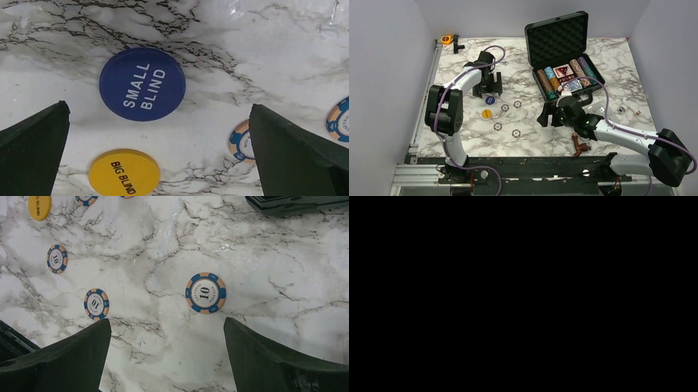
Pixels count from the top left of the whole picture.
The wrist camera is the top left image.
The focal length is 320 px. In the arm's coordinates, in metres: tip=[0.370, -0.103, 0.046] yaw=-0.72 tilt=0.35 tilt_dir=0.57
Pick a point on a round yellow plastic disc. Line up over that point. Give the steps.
Round yellow plastic disc: at (124, 174)
Going straight down, the gripper lands at: (155, 79)
Gap right in the picture ~ -0.024 m
Gap up in the picture ~ -0.074 m
Picture right, in the arm's axes = (cos(yaw), sin(yaw)) = (cos(-0.72), sin(-0.72)) = (0.752, -0.659)
Picture up, in the arm's axes = (-sin(yaw), cos(yaw)) = (0.659, 0.752)
Move = gap right * picture right + gap up * picture up = -0.024 * (0.752, -0.659) + (-0.074) * (0.659, 0.752) = (-0.067, -0.040) m
Goal = tip + move = (0.370, -0.103) + (-0.067, -0.040) = (0.303, -0.143) m
Distance to move = sqrt((-0.067)**2 + (-0.040)**2) = 0.078 m
Lined up already (within 0.02 m)? 0.078 >= 0.02, so no
